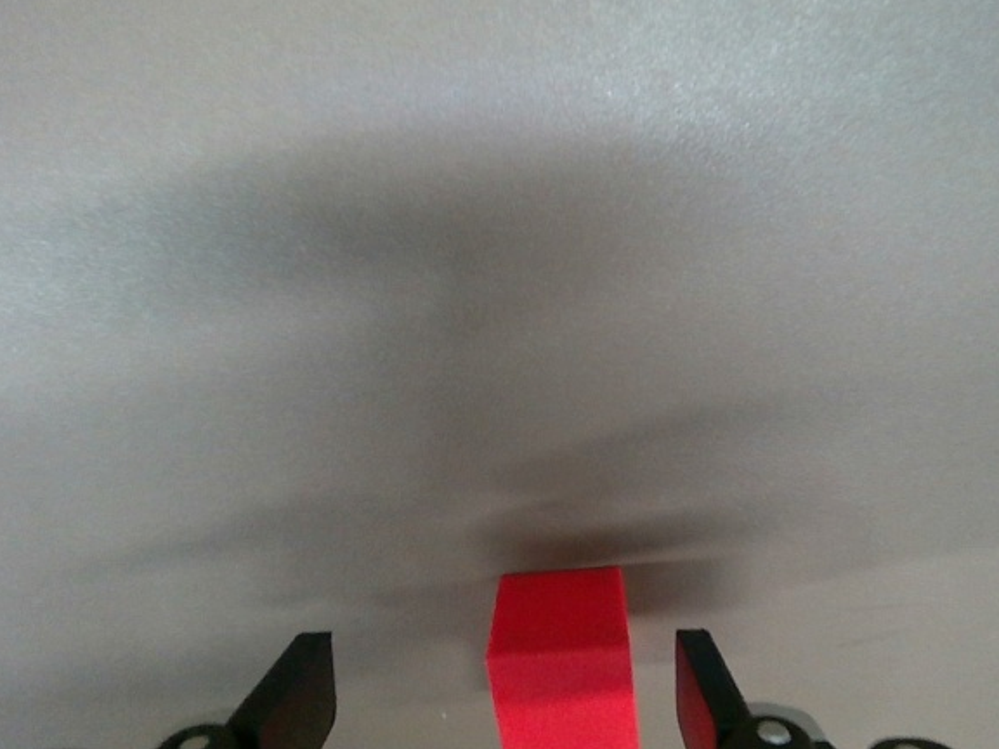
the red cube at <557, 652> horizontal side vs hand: Right
